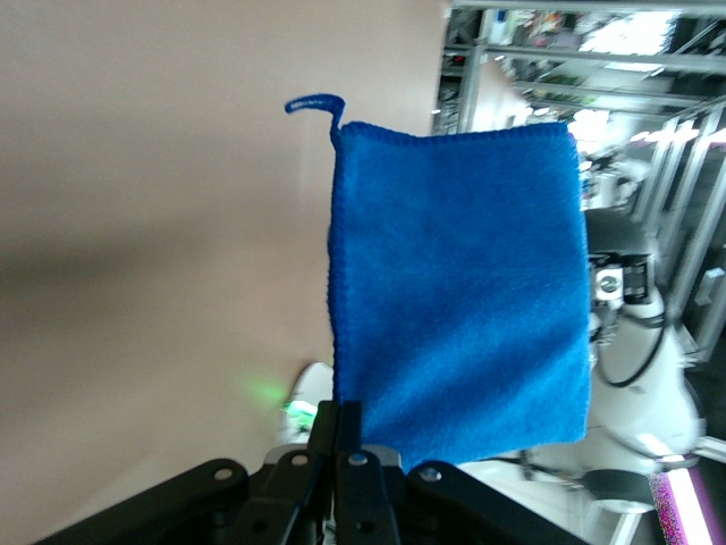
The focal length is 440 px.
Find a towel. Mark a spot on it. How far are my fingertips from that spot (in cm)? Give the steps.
Where the fingertips would meet: pixel (338, 443), depth ~ 16.4 cm
Towel: pixel (459, 284), depth ~ 18.9 cm
Ahead = object depth - fingertip depth = 18.9 - 16.4 = 2.5 cm
Right of the fingertips ~ 5.0 cm
Down from the fingertips ~ -5.9 cm
Total distance = sqrt(ahead**2 + right**2 + down**2) = sqrt(2.5**2 + 5.0**2 + (-5.9)**2) = 8.1 cm
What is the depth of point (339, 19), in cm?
75.2
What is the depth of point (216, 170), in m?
0.572
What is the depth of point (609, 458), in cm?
63.4
